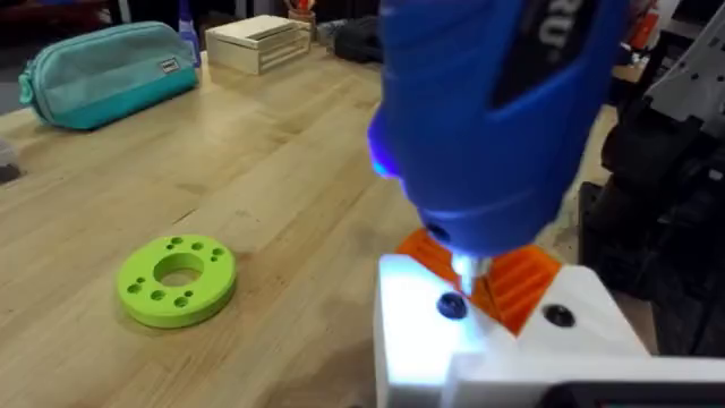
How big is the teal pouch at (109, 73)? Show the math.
Real span ≈ 24.9 cm
Edges: (23, 102), (188, 48)
Span in the image = sqrt((188 - 23)^2 + (102 - 48)^2) = 174 px
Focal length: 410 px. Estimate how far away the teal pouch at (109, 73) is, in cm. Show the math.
Depth = focal length * real span / span in the image = 410 * 24.9 / 174 = 58.7 cm
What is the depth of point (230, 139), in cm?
55.1
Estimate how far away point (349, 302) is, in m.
0.361
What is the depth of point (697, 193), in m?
0.371
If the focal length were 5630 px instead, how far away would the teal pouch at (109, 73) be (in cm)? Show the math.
Depth = focal length * real span / span in the image = 5630 * 24.9 / 174 = 805.7 cm
